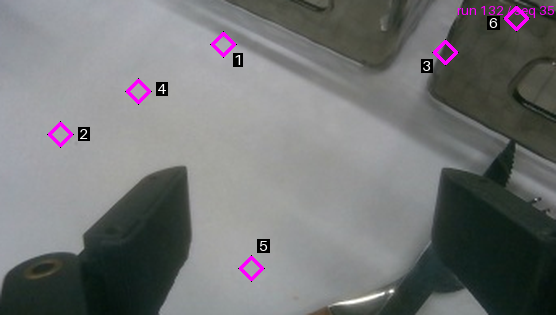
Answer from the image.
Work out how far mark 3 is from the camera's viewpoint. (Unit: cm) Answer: 16.3
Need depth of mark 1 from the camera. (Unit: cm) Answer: 22.7
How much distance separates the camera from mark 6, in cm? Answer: 12.2
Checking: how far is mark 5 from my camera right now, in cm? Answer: 17.7
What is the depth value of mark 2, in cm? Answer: 22.4
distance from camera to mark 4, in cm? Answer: 22.6
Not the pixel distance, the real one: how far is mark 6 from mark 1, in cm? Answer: 16.0
